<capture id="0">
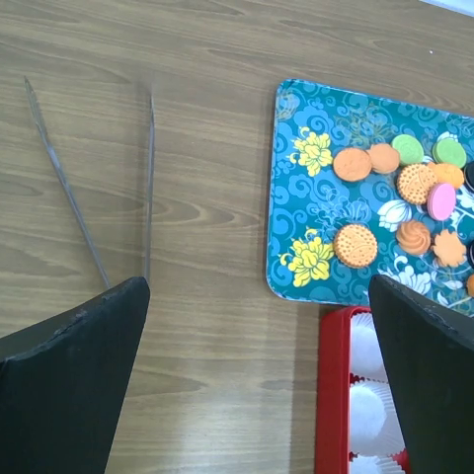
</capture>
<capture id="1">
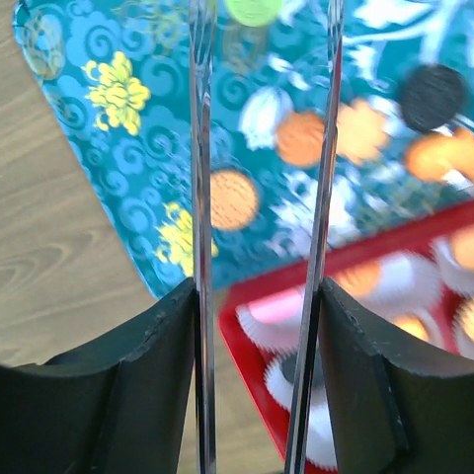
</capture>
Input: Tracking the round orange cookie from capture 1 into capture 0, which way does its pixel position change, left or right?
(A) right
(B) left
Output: (A) right
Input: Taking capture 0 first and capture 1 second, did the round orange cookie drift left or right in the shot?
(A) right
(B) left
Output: (B) left
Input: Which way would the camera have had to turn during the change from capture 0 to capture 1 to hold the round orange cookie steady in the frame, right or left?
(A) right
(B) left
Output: (B) left
